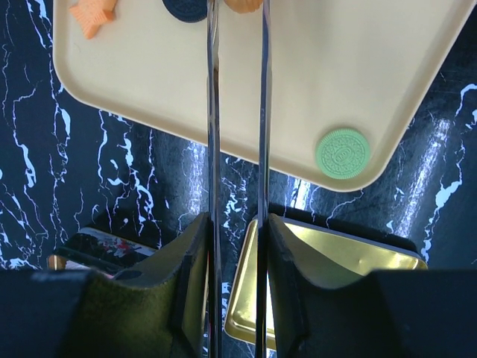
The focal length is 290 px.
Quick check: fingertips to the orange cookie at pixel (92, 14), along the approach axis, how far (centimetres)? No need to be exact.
18cm.

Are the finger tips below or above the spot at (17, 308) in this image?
Above.

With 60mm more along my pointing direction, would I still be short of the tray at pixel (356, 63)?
Yes.

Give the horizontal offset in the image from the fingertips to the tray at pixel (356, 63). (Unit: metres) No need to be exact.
Right 0.09m.

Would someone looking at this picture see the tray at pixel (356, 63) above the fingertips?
Yes.

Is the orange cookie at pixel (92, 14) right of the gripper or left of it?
Left.

